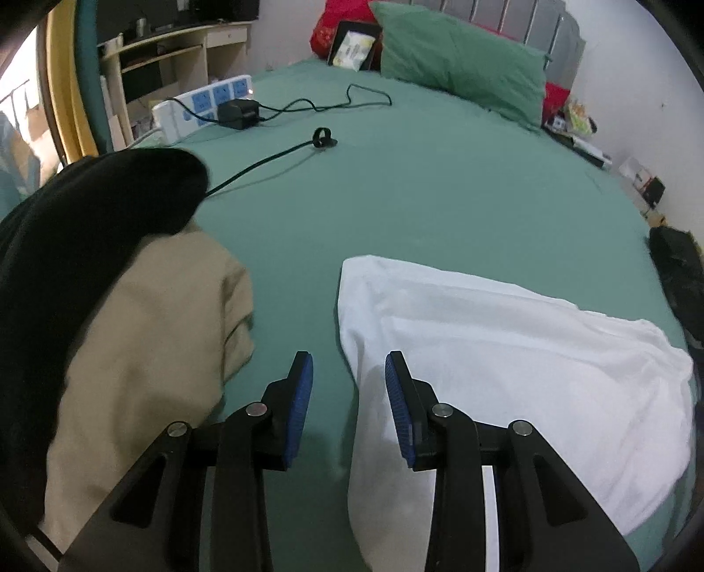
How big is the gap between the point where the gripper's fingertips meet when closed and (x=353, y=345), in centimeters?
2.4

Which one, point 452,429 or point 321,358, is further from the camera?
point 321,358

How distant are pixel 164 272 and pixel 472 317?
0.186 metres

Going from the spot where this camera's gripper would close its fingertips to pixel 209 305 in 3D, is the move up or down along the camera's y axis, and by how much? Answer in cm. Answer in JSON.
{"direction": "up", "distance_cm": 2.7}

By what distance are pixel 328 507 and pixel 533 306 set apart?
19.8cm

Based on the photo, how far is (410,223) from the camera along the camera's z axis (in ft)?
0.760

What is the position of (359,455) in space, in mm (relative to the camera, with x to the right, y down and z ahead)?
(5, 80, 111)

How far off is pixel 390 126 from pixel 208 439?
46.0 cm

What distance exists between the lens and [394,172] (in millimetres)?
286

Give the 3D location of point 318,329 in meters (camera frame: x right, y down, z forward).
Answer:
(-0.019, 0.025, 0.161)

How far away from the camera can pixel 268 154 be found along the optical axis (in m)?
0.283

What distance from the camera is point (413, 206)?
0.249 meters

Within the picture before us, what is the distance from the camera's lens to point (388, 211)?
238 millimetres

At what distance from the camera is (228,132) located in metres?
0.321

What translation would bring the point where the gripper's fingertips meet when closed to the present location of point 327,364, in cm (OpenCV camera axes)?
(-1.2, 0.8, 1.8)

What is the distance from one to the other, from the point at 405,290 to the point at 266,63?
1.812 m

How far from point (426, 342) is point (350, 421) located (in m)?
0.068

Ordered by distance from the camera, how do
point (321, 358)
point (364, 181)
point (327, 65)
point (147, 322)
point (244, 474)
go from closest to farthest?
1. point (244, 474)
2. point (147, 322)
3. point (321, 358)
4. point (364, 181)
5. point (327, 65)

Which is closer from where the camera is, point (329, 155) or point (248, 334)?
point (248, 334)

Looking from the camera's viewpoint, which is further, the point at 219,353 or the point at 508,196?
the point at 508,196

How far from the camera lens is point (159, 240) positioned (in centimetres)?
10.1

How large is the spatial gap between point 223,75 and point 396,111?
1.430 meters

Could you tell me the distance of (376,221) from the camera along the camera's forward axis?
8.94 inches

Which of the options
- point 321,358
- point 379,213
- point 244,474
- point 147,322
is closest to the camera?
point 244,474

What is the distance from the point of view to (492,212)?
0.268m

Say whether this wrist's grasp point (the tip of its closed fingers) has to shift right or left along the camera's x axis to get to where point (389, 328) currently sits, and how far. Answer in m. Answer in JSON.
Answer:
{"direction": "right", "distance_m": 0.025}

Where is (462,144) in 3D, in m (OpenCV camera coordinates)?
(0.194, -0.246, 0.392)
